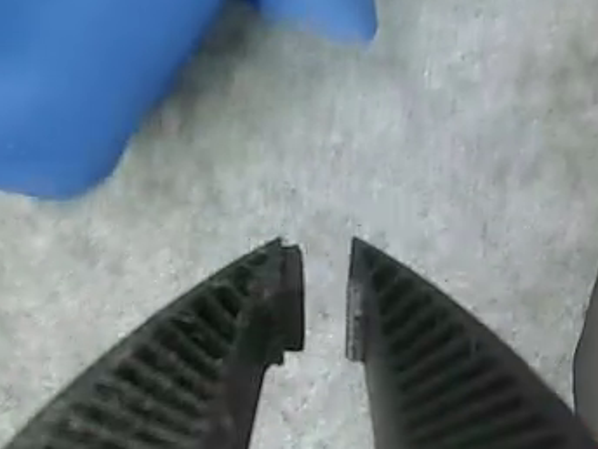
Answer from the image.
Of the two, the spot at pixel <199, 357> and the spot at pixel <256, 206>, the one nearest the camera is the spot at pixel <199, 357>.
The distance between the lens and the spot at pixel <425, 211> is 197 millimeters.
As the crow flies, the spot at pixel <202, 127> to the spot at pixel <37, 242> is 53 millimeters.
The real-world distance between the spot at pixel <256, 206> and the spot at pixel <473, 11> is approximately 71 millimeters.
